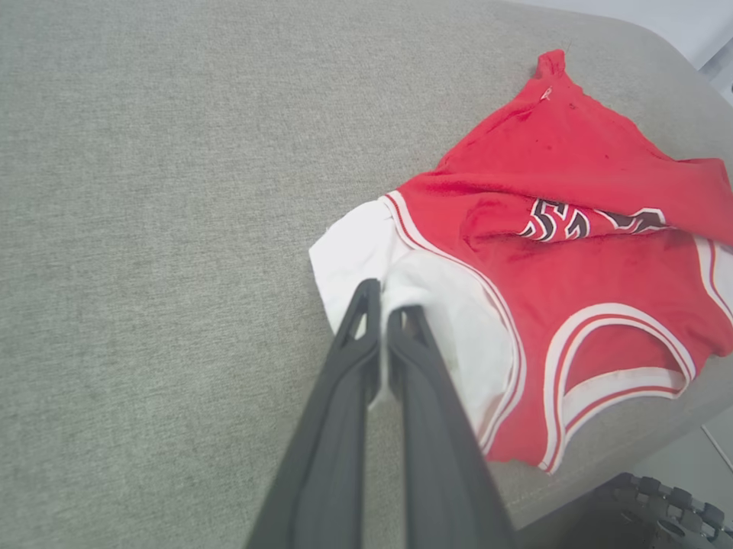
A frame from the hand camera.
[INFO] estimated depth of the spot at (140, 301): 0.20 meters
[INFO] estimated depth of the spot at (382, 121): 0.28 meters
[INFO] the spot at (263, 332) to the spot at (202, 349) dist: 0.03 meters
[INFO] the spot at (143, 194) ↔ the spot at (103, 69) distance: 0.11 meters
